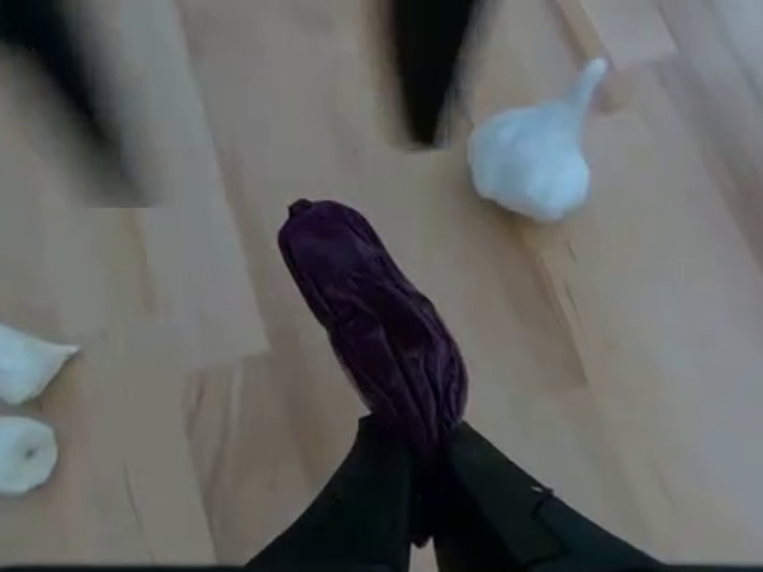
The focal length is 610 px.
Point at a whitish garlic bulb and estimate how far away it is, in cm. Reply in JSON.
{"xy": [13, 444], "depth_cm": 24.7}
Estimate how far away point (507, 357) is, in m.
0.289
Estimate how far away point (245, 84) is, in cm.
33.3
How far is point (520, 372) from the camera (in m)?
0.287
